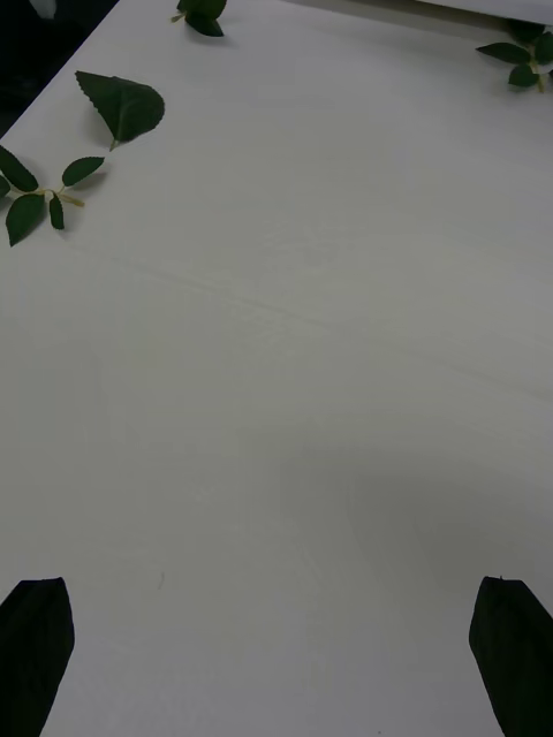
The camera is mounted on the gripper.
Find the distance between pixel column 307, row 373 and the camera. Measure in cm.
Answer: Roughly 35.7 cm.
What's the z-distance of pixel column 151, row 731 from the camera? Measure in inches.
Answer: Looks like 10.5 in.
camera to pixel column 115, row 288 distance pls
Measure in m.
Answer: That's 0.390 m.
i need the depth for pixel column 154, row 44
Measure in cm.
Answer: It's 52.8 cm away.
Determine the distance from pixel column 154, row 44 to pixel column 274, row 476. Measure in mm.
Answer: Around 523 mm.
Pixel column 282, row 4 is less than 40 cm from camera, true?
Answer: No
